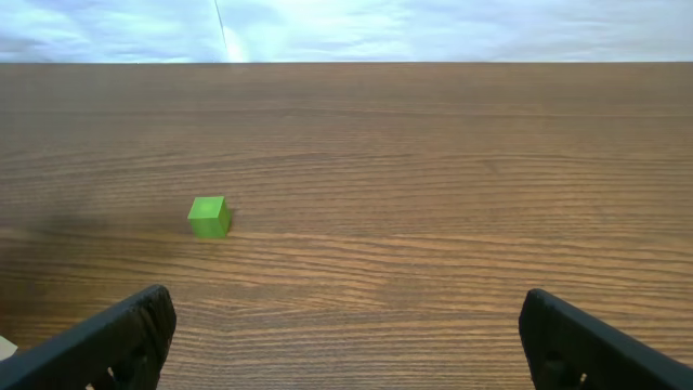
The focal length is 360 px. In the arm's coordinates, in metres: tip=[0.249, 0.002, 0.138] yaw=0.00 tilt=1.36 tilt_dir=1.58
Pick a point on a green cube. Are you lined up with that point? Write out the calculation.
Green cube: at (208, 215)
Spot straight below the gripper: below the image
Gap right in the image ≈ -0.126 m
Gap up in the image ≈ 0.167 m
Image right, in the arm's axes = (cos(yaw), sin(yaw)) = (cos(0.00), sin(0.00)) = (1.000, 0.000)
Image up, in the arm's axes = (-sin(yaw), cos(yaw)) = (0.000, 1.000)
Move = gap right * image right + gap up * image up = -0.126 * (1.000, 0.000) + 0.167 * (0.000, 1.000) = (-0.126, 0.167) m
Target = tip + move = (0.249, 0.002) + (-0.126, 0.167) = (0.123, 0.169) m
Distance to move = sqrt((-0.126)^2 + 0.167^2) = 0.209 m
Lined up (within 0.02 m)? 0.209 >= 0.02, so no
